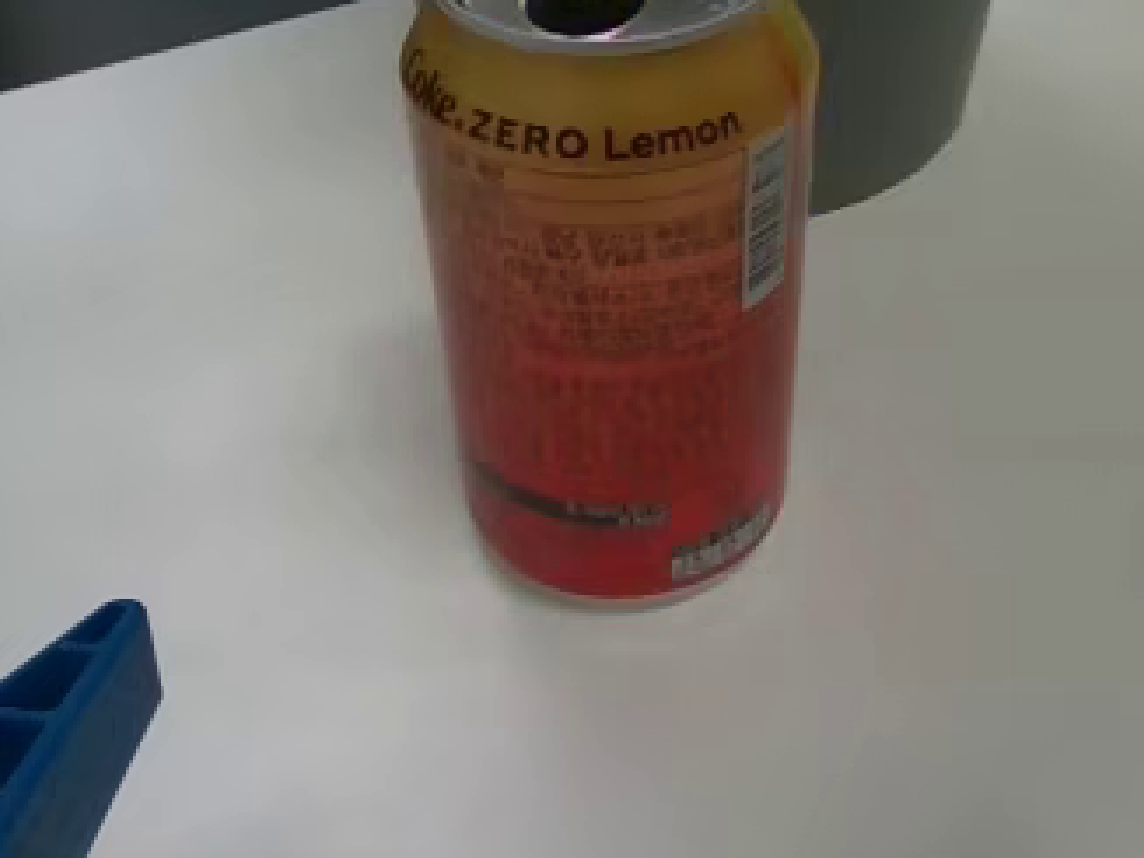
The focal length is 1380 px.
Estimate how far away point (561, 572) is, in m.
0.257
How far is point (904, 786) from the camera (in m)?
0.236
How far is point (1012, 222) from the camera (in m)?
0.358
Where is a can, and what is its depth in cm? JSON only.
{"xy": [610, 141], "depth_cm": 19.6}
